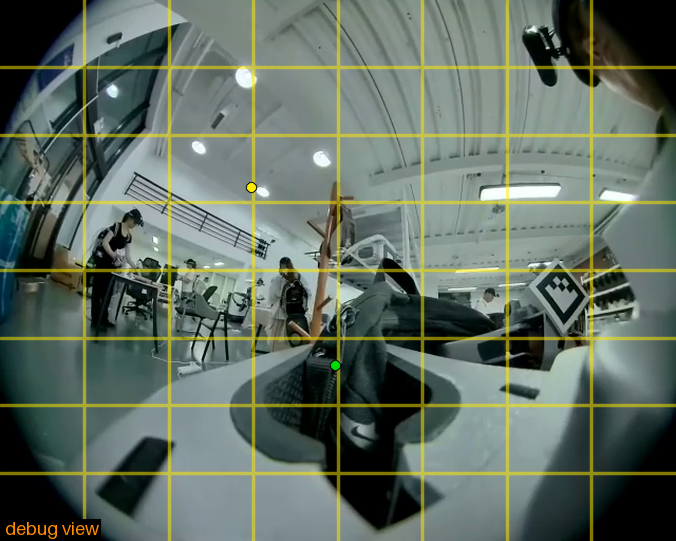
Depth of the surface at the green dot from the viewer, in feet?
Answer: 0.3
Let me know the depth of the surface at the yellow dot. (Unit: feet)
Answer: 16.2
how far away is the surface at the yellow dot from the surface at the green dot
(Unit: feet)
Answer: 21.3
